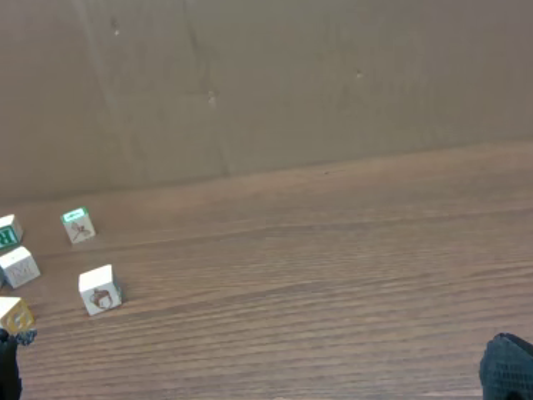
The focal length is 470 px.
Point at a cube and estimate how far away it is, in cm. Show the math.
Position in the image: (102, 295)
Opposite edges: (92, 270), (106, 309)
Size in the image = sqrt((106 - 92)^2 + (309 - 270)^2) = 41 px
Actual size: about 3.8 cm
Depth = focal length * actual size / size in the image = 470 * 3.8 / 41 = 43.6 cm
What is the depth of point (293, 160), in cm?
63.5
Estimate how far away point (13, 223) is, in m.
0.586
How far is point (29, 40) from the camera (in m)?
0.611
